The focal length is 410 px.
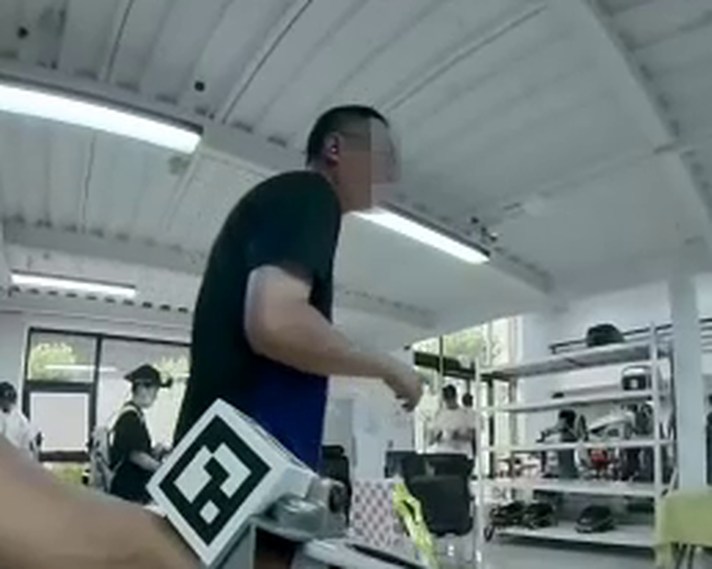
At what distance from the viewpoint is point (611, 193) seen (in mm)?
2855

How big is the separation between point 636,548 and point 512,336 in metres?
3.866

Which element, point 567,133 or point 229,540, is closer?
point 229,540

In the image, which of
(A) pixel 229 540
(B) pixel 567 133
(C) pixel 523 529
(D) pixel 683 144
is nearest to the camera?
(A) pixel 229 540

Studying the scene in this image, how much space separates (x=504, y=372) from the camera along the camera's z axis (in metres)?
4.127

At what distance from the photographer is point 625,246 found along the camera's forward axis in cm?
342.5

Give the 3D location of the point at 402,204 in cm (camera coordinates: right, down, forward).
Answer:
(33.8, -61.8, 344.4)

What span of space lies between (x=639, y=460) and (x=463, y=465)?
180.4 cm

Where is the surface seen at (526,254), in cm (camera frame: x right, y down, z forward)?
(158.6, -36.1, 394.6)

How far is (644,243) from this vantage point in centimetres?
331.1

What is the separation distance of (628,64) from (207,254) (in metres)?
3.808

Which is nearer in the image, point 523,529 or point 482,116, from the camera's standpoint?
point 482,116

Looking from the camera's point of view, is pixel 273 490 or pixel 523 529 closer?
pixel 273 490

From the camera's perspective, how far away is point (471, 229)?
3542 mm

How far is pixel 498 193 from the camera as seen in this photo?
3.113m

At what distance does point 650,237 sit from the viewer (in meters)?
3.208

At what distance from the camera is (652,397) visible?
8.660 feet

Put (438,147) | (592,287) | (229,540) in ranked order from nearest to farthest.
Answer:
(229,540) < (438,147) < (592,287)

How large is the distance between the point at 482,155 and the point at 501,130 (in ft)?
0.846

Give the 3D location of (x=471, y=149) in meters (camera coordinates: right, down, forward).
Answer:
(0.680, -0.896, 2.769)

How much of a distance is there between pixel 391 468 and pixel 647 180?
5320 millimetres

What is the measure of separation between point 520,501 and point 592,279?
248.4 centimetres

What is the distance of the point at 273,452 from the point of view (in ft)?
0.748
